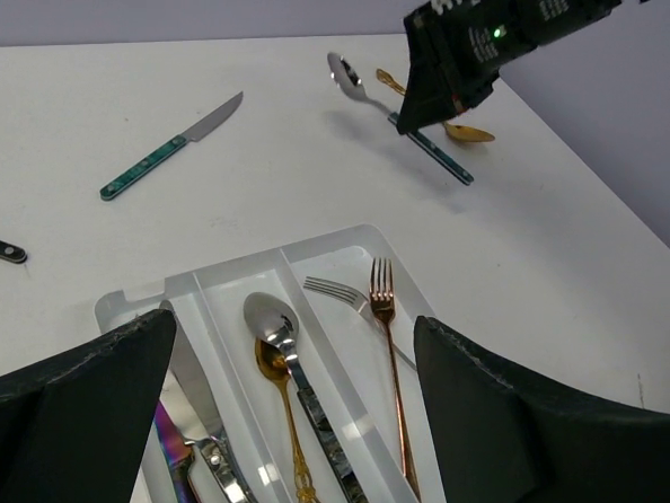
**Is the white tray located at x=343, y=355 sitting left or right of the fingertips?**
Right, no doubt.

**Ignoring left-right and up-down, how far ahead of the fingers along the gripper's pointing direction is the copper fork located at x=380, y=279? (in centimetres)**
Around 17.5 cm forward.

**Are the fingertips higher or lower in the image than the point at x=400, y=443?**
In the image, the fingertips appear higher than the point at x=400, y=443.

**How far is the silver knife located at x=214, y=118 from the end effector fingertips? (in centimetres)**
About 43.0 cm straight-line.

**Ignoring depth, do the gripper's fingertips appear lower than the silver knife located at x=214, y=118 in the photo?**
Yes.

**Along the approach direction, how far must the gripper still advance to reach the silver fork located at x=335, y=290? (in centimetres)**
About 17.4 cm, forward only.

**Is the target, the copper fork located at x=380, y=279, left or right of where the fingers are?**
That's right.

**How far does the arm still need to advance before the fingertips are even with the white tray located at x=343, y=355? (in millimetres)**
I'd say 109 mm.

